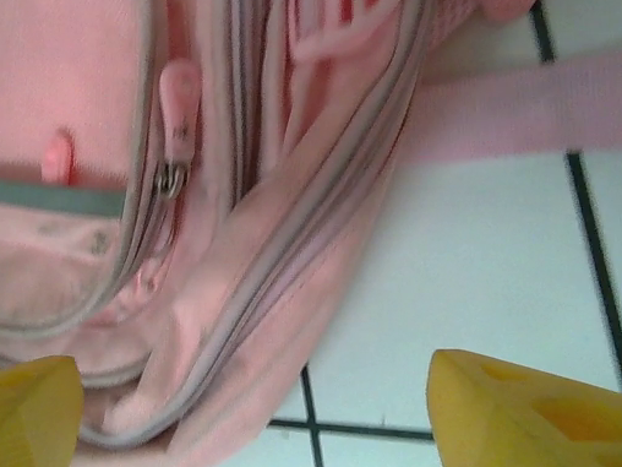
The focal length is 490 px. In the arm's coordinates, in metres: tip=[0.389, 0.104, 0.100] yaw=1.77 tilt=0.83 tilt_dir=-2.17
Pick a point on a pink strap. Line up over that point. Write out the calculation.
Pink strap: pixel (535, 103)
Where the gripper would land: (408, 320)
Error right in the image: about 0.043 m
Error up in the image: about 0.065 m
Image right, in the arm's axes = (cos(yaw), sin(yaw)) = (cos(1.77), sin(1.77)) = (-0.198, 0.980)
Image up, in the arm's axes = (-sin(yaw), cos(yaw)) = (-0.980, -0.198)
Move = error right * image right + error up * image up = 0.043 * (-0.198, 0.980) + 0.065 * (-0.980, -0.198) = (-0.072, 0.029) m
Goal = tip + move = (0.389, 0.104) + (-0.072, 0.029) = (0.317, 0.133) m
Distance to move = sqrt((-0.072)^2 + 0.029^2) = 0.078 m
Already lined up (within 0.02 m)? 0.078 >= 0.02, so no
